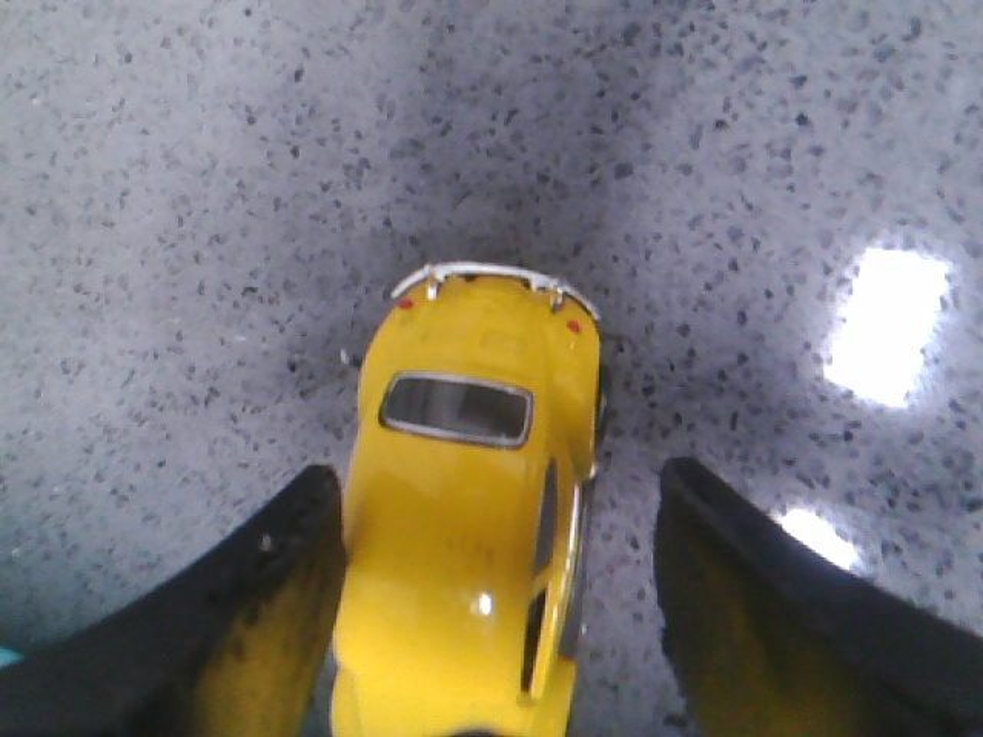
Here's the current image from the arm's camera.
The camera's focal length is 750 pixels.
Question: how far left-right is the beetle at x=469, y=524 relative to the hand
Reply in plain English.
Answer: From here, 3 millimeters to the left.

